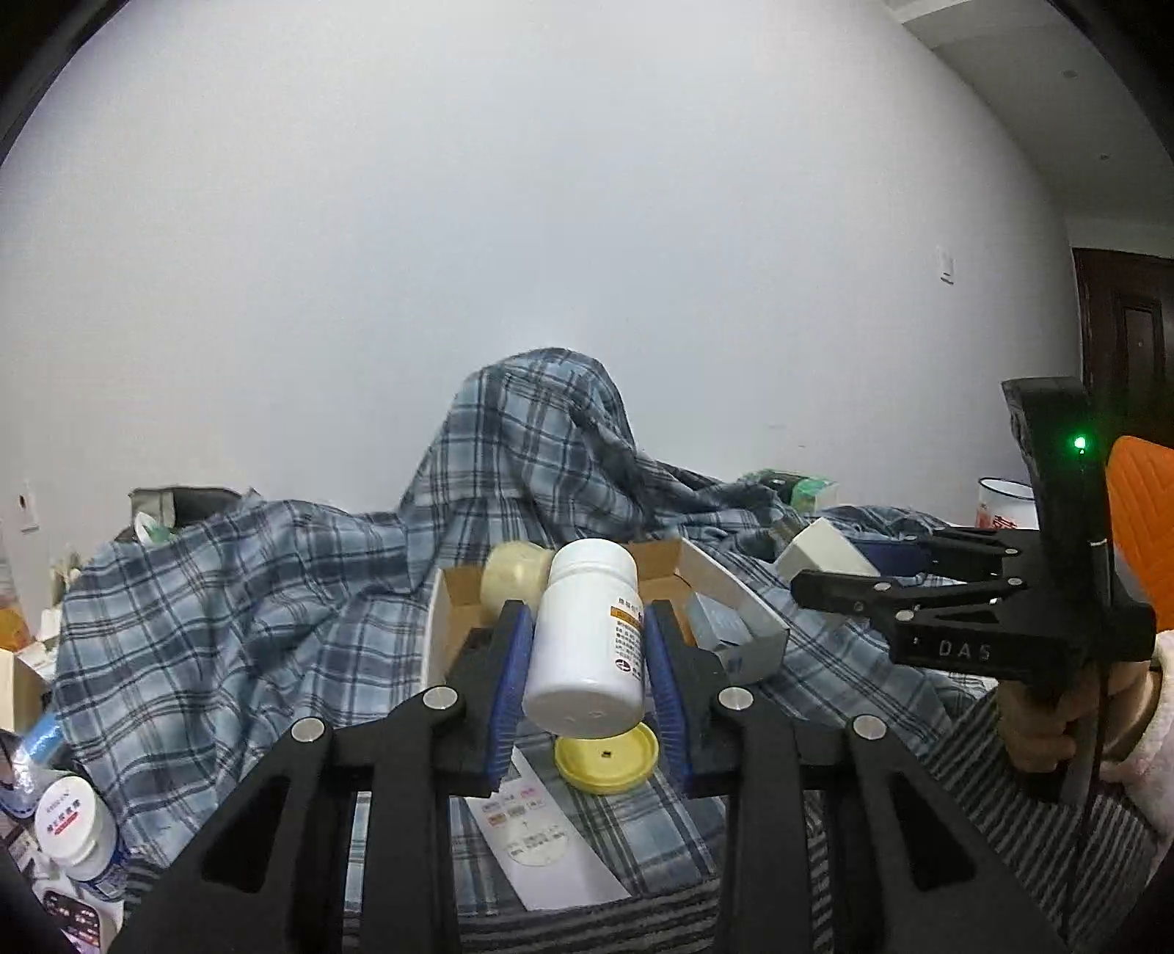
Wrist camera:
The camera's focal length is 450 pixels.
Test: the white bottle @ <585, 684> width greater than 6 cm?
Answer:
no
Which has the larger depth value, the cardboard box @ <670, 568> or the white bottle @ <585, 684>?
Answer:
The cardboard box, it's more distant.
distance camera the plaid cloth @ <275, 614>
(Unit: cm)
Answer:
Maybe 29.7 cm.
